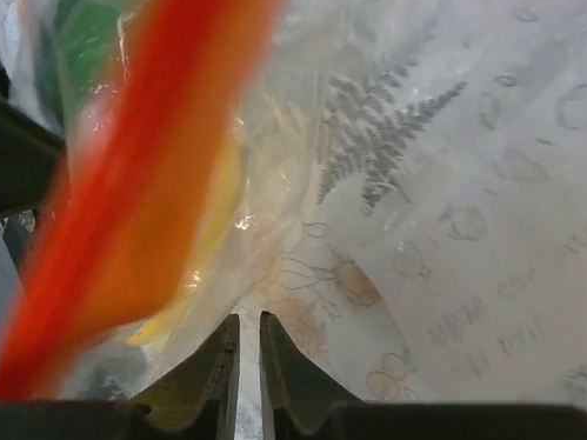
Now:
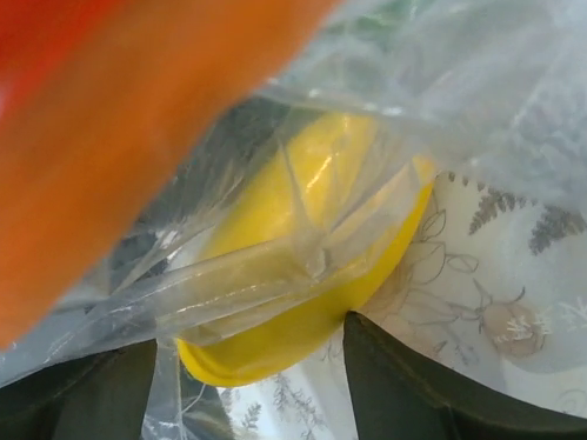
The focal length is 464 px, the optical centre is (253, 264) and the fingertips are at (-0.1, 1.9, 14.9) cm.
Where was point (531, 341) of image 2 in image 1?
[373, 292]
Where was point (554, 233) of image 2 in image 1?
[376, 194]
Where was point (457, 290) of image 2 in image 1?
[315, 254]
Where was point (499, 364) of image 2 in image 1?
[354, 315]
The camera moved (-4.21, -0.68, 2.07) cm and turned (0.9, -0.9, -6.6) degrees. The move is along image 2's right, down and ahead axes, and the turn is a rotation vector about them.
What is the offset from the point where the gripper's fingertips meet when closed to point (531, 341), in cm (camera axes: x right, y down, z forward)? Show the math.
Same point in image 1: (373, 292)
Lens distortion: small
Corrected for the turn = (373, 292) rotated by (-0.9, 0.9, 6.6) degrees = (376, 314)
Disparity in x = 376 − 531 = -155 px
Pixels from centre = 376 − 253 = 123 px
Depth = (focal length × move right − pixels from centre × move ahead) ÷ disparity = (464 × (-4.21) − 123 × 2.07) ÷ (-155) = (-1953.44 − 254.61) ÷ (-155) = -2208.05 ÷ (-155) = 14.2 cm
Right of the camera = (x − centre x) × depth ÷ focal length = (531 − 253) × 14.2 ÷ 464 = 8.5 cm
Down from the camera = (y − centre y) × depth ÷ focal length = (341 − 264) × 14.2 ÷ 464 = 2.4 cm
Offset = (right, down, depth) − fingertips = (8.5, 2.4, 14.2) − (-0.1, 1.9, 14.9) = (8.6, 0.5, -0.7) cm
Between the fingers? no
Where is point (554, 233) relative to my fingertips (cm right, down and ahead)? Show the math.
Same point in image 1: (376, 194)
Lens distortion: small
Corrected for the turn = (376, 194) rotated by (-0.9, 0.9, 6.6) degrees = (390, 216)
Disparity in x = 390 − 554 = -164 px
Pixels from centre = 390 − 253 = 137 px
Depth = (focal length × move right − pixels from centre × move ahead) ÷ disparity = (464 × (-4.21) − 137 × 2.07) ÷ (-164) = (-1953.44 − 283.59) ÷ (-164) = -2237.03 ÷ (-164) = 13.6 cm
Right of the camera ≈ 9.0 cm
Down from the camera ≈ -0.9 cm
Offset = (right, down, depth) − fingertips = (9.0, -0.9, 13.6) − (-0.1, 1.9, 14.9) = (9.1, -2.8, -1.3) cm
Between the fingers? no
